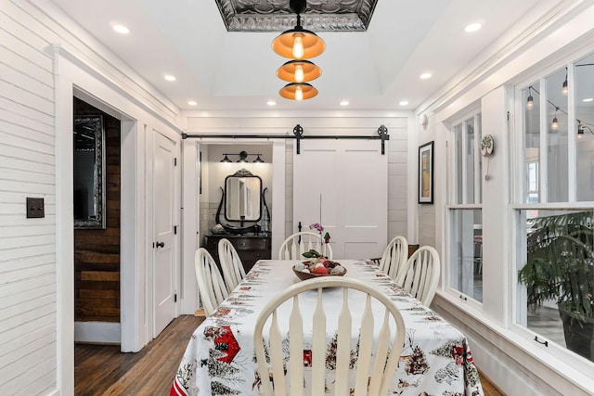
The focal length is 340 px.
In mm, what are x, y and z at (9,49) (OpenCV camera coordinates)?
(-1391, -719, 1627)

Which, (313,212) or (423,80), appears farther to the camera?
(313,212)

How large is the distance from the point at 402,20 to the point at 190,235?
3.06 metres

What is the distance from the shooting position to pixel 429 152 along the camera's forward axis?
3523mm

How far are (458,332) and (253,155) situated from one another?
409 cm

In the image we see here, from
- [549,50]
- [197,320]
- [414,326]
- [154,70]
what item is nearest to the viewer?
[414,326]

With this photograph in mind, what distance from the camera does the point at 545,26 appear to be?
183 cm

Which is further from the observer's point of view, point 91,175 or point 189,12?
point 91,175

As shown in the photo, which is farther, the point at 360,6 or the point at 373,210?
the point at 373,210

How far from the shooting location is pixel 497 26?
212 cm

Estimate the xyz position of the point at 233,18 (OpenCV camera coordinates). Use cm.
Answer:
(-52, -148, 276)

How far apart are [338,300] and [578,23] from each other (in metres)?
1.80

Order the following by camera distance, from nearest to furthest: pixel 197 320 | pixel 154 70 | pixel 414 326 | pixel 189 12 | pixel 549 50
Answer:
pixel 414 326, pixel 549 50, pixel 189 12, pixel 154 70, pixel 197 320

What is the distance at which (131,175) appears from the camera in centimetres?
294

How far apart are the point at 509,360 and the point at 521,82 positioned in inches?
70.4

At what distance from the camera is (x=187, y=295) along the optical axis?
3969 mm

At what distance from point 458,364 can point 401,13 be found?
6.96 feet

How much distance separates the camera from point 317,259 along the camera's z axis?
2.26 metres

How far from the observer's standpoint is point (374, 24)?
8.68 ft

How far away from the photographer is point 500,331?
2189 mm

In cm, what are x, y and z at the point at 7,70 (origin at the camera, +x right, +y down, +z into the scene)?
(-139, -61, 162)

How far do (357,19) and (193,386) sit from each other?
280cm

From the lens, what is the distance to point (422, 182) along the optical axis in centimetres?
372
